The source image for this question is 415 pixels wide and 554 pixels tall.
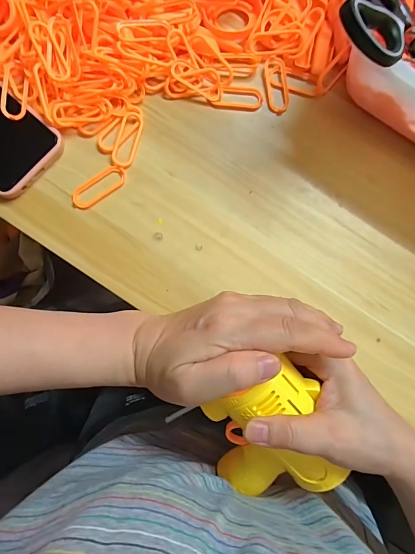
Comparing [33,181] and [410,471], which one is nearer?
[410,471]

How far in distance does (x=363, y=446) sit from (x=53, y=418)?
0.44 metres

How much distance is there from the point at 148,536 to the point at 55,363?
111 mm

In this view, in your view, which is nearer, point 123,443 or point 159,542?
point 159,542

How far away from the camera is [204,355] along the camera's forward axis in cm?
21.3

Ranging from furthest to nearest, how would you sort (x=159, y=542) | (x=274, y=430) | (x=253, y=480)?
(x=253, y=480) > (x=274, y=430) > (x=159, y=542)

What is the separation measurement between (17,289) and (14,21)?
1.223 feet

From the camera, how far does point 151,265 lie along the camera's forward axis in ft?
1.08

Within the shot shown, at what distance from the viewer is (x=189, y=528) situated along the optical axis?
0.642 feet

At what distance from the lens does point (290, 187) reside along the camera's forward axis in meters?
0.34

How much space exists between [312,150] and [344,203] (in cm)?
6.2

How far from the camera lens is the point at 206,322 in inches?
8.88

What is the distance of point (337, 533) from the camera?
0.810 feet

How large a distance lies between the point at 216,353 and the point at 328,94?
29.7 centimetres

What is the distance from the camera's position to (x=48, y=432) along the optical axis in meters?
0.51

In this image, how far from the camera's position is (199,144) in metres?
0.34

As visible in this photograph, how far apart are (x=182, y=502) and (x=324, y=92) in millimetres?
376

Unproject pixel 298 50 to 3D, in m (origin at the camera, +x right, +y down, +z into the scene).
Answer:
(0.089, -0.222, 0.349)

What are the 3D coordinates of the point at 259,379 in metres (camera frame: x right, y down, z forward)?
(0.031, 0.060, 0.208)

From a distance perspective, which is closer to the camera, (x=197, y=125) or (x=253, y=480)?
(x=253, y=480)

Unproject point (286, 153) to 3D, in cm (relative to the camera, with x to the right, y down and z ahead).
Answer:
(7.8, -12.2, 35.0)

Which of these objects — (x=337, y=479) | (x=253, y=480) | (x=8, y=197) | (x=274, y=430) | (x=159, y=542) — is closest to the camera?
(x=159, y=542)

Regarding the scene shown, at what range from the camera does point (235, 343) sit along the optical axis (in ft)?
0.70
